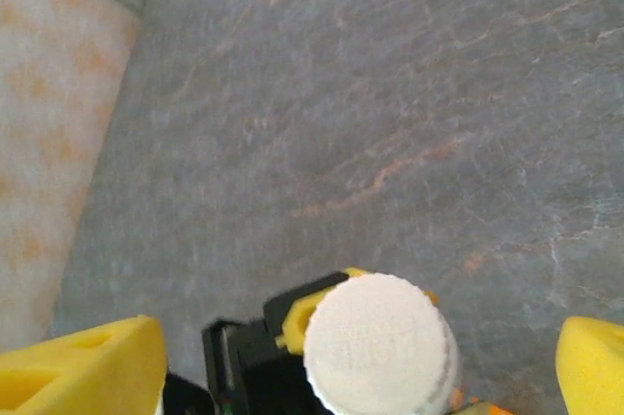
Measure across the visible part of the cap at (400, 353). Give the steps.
Actual size ~ 4.4 cm
Opposite edges: (303, 353), (459, 353)
Size in the image = 459 - 303 = 156 px
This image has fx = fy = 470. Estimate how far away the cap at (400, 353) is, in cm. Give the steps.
Distance from the camera = focal length * actual size / size in the image = 470 * 4.4 / 156 = 13.3 cm
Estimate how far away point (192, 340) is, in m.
0.48
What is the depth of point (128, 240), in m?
0.58
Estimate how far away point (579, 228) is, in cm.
34.1
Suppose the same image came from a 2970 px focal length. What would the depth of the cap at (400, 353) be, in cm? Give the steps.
Distance from the camera = focal length * actual size / size in the image = 2970 * 4.4 / 156 = 83.8 cm
